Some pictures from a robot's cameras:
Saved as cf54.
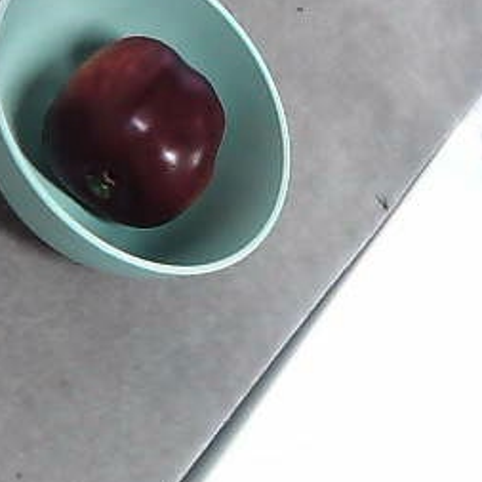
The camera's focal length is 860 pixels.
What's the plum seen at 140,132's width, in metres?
Approx. 0.061 m
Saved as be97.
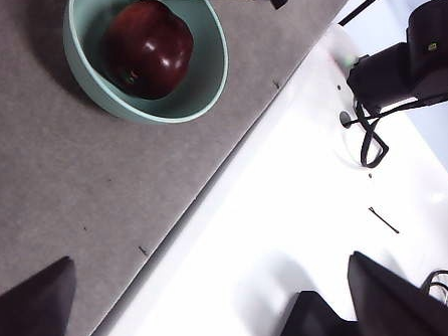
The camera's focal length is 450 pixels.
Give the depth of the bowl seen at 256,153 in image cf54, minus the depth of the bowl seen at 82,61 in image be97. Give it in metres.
0.080 m
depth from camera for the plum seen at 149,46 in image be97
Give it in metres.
Approx. 0.305 m
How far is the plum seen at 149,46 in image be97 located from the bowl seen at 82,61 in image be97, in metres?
Approx. 0.052 m
